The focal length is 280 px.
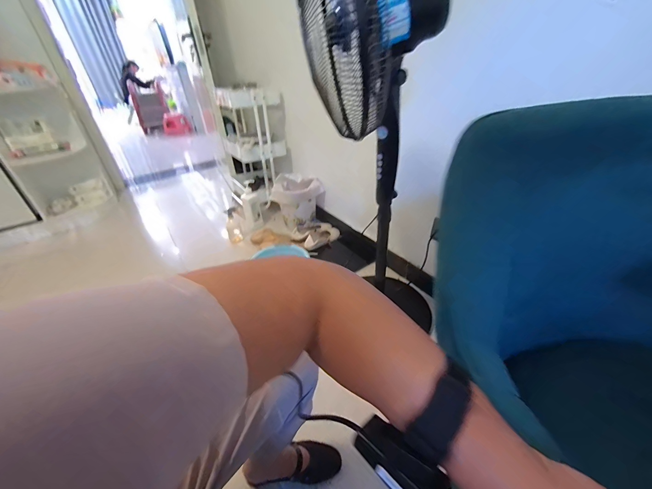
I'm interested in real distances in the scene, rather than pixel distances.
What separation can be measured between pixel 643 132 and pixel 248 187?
59.72 inches

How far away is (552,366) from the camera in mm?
462

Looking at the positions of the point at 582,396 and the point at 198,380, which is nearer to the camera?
the point at 198,380

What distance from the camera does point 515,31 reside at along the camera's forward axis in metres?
0.619

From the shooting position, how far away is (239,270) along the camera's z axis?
0.680 feet

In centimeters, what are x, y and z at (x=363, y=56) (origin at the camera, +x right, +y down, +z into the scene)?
(5.9, -29.6, 43.7)

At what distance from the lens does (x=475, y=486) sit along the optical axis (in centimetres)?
17.6

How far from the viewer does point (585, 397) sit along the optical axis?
0.416 meters

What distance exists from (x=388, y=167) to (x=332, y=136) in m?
1.865

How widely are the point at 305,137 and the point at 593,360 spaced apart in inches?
95.40

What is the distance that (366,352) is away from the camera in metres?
0.199

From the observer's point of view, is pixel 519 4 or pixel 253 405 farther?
pixel 519 4

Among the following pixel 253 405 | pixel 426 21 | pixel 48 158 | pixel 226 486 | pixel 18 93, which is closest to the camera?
pixel 253 405

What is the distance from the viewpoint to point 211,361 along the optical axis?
150 mm

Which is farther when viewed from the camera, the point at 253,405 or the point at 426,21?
the point at 426,21

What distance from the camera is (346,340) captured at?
0.664ft

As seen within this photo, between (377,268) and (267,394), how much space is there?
0.680 meters

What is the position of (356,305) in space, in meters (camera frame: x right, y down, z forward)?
(0.023, 0.046, 0.207)

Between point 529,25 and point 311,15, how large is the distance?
484mm

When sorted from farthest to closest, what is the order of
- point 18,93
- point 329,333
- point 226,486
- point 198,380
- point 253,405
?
point 18,93, point 226,486, point 253,405, point 329,333, point 198,380

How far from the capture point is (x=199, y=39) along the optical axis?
158.2 centimetres

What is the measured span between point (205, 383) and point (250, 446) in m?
0.340

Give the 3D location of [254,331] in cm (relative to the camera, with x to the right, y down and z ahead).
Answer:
(-4.9, 5.9, 18.9)
